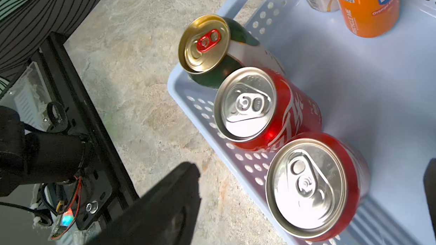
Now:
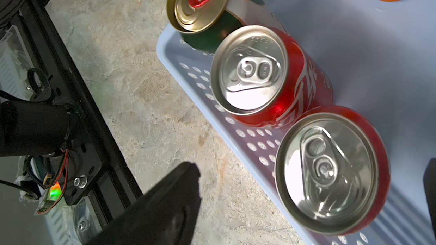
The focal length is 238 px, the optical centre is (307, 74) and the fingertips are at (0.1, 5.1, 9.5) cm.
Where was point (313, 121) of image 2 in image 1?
[297, 145]
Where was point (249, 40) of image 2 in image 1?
[245, 79]
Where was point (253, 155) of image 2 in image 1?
[250, 176]
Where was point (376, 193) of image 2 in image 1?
[346, 205]
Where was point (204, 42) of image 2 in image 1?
[209, 80]
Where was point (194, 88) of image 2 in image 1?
[199, 118]
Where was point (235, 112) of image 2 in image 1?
[234, 139]
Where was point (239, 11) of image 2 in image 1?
[238, 54]
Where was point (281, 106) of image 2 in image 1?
[272, 133]
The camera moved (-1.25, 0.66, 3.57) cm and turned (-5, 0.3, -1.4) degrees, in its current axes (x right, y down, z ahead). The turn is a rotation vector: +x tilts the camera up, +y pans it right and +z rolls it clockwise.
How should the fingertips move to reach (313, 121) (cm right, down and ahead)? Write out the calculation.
In image 1: (297, 145)
Lens distortion: small
Without the rotation = (297, 145) rotated by (5, -0.3, 1.4) degrees = (295, 123)
Shift in x = 295 - 313 = -18 px
Pixels from centre = 295 - 307 = -12 px
Depth = (focal length × move right - pixels from centre × move ahead) / shift = (238 × (-1.25) - (-12) × 3.57) / (-18) = (-297.5 - (-42.84)) / (-18) = -254.66 / (-18) = 14.1 cm
Right of the camera ≈ 0.4 cm
Down from the camera ≈ 2.6 cm
Offset = (right, down, depth) - fingertips = (0.4, 2.6, 14.1) - (0.1, 5.1, 9.5) = (0.3, -2.5, 4.6) cm
Between the fingers? no
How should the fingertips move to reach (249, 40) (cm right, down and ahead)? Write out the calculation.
In image 1: (245, 79)
Lens distortion: small, but non-square pixels can throw off triangulation
Depth ≈ 15.7 cm
Right of the camera ≈ -3.9 cm
Down from the camera ≈ -2.1 cm
Offset = (right, down, depth) - fingertips = (-3.9, -2.1, 15.7) - (0.1, 5.1, 9.5) = (-4.0, -7.2, 6.2) cm
Between the fingers? no
